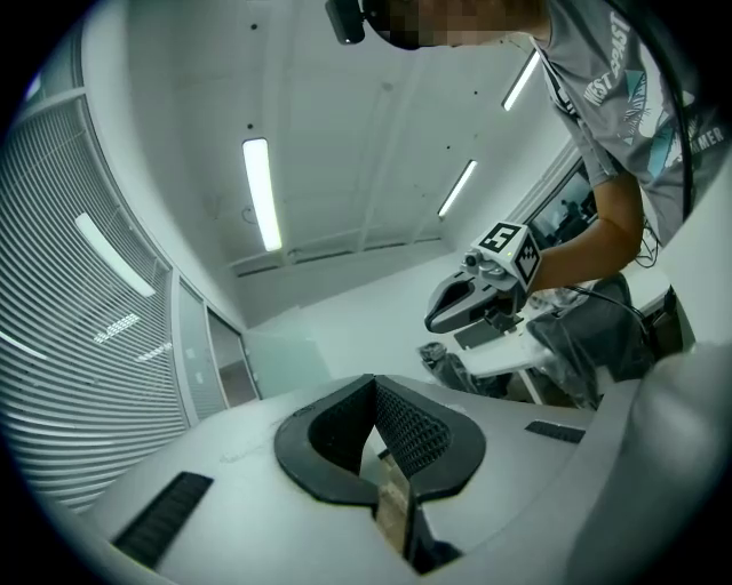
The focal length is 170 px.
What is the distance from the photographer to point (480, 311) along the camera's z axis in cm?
21.1

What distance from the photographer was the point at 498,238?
209 millimetres

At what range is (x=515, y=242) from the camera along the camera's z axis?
0.179 meters

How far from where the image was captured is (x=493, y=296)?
197 mm

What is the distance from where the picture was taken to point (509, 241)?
188 mm

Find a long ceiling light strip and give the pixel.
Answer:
(262, 191)

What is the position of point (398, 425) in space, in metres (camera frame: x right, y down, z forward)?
(0.016, 0.072, 0.078)

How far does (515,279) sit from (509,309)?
4.8 centimetres

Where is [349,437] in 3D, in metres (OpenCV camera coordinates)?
(-0.010, 0.081, 0.078)

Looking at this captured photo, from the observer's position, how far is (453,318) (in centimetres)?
21.3

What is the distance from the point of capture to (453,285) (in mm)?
253

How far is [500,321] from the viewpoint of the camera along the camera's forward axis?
229mm
